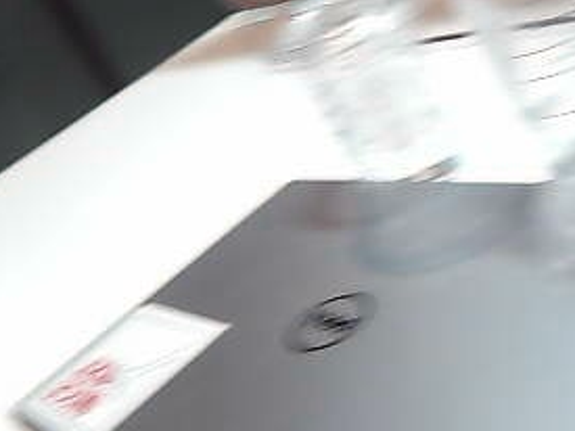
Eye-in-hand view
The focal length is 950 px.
More than 50 centimeters between the camera and point (93,160)?
A. Yes
B. No
A
How far back from the lens is point (59,67)?
A. 162.1 centimeters
B. 325.5 centimeters
B
nearer the camera? point (254,300) or point (450,321)
A. point (450,321)
B. point (254,300)
A
Based on this photo, what's the distance between point (93,160) and point (450,321)?
A. 34.0 centimeters
B. 65.9 centimeters
C. 127.6 centimeters
B
Okay, point (306,59) versus point (49,229): which one's closer to the camera?
A. point (49,229)
B. point (306,59)
B
What depth would a depth sensor at the camera report for point (231,346)?
A. 44.8 centimeters
B. 75.4 centimeters
A
